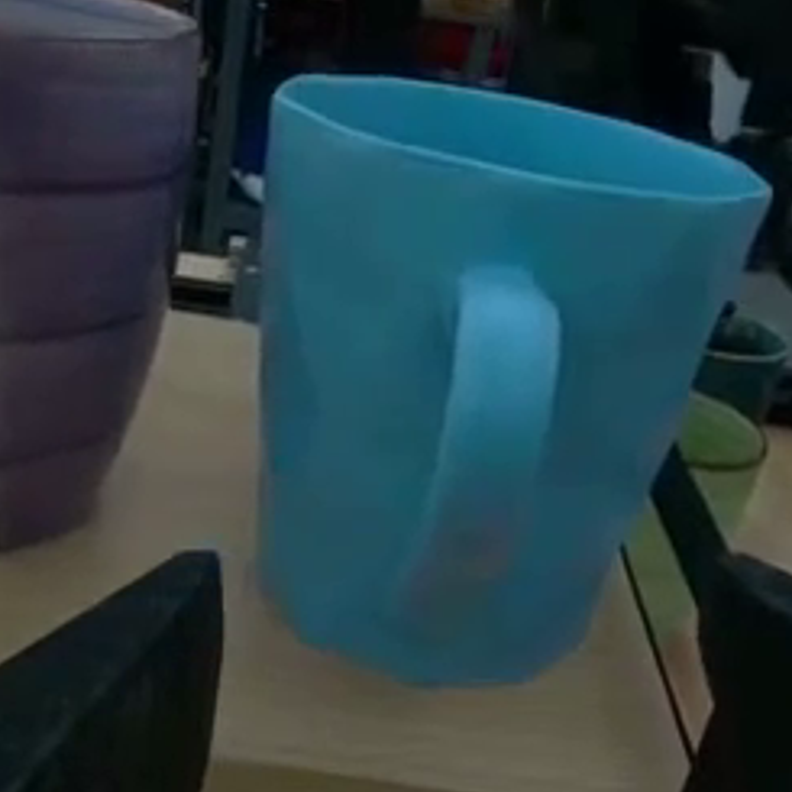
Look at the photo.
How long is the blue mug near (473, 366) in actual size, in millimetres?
122 mm.

